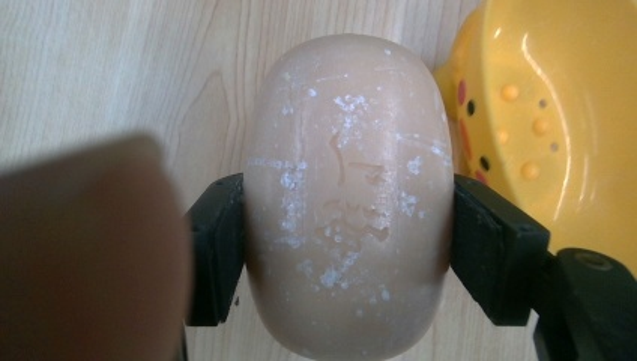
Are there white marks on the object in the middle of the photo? Yes, it has white specks and patches on its surface.
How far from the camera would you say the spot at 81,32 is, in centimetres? That's 15.4 cm.
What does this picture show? A rounded beige block that looks like a bar of soap sits between two black gripper jaws, above a wood-grain surface.
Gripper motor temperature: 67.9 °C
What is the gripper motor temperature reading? 67.9 °C
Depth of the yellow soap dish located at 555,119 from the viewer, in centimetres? Around 14.3 cm.
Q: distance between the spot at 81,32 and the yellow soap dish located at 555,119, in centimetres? Straight line: 22.2 cm.
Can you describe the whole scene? A smooth, beige, soap-like block with white specks and worn engraved marks is between two black gripper jaws. Behind it is a light wood-grain surface, with a yellow dish-like object with raised dots and small dark and red spots on the right. A blurry brown shape fills the lower left corner.
